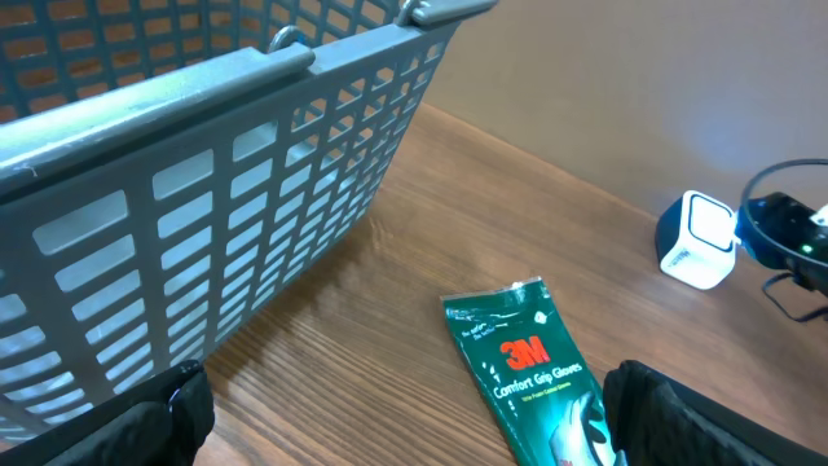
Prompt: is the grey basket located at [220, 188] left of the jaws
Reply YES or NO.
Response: YES.

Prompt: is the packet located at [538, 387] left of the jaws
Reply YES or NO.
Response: NO.

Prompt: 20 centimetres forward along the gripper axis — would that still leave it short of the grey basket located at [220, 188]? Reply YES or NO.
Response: NO.

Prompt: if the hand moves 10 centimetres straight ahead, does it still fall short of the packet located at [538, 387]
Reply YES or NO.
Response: YES.

